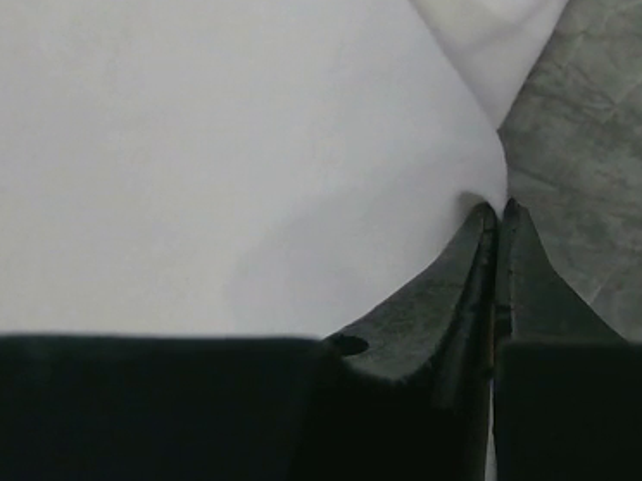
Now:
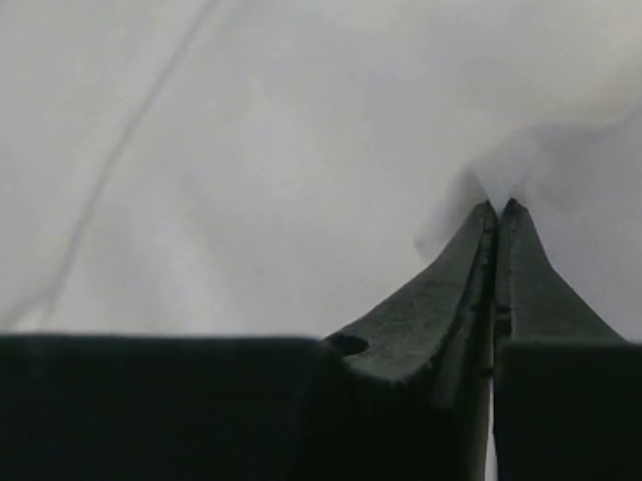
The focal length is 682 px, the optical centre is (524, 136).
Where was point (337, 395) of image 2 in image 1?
on the gripper
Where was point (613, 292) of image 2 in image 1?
[291, 275]
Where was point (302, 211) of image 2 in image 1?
out of view
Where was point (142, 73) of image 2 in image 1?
out of view
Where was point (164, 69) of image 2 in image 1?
out of view
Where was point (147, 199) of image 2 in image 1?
out of view
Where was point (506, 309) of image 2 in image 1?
on the gripper
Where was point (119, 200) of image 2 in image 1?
out of view
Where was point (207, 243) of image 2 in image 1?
out of view
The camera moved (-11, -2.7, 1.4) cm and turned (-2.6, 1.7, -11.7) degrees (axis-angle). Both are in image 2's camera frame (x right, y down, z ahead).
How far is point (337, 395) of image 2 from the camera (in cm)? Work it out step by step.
Same point in image 1: it moves with the camera, so can't triangulate
Depth by eye ≈ 3.8 cm
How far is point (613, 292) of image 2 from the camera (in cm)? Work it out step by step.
Same point in image 1: (291, 275)
Lens distortion: small
Corrected for the turn = (291, 275) rotated by (2.6, -1.7, 11.7) degrees = (249, 192)
Parallax in x = 249 - 613 = -364 px
Pixels from centre = 249 - 524 = -275 px
Depth = (focal length × move right - pixels from centre × move ahead) / parallax = (682 × (-11) - (-275) × 1.4) / (-364) = (-7502 - (-385)) / (-364) = -7117 / (-364) = 19.6 cm
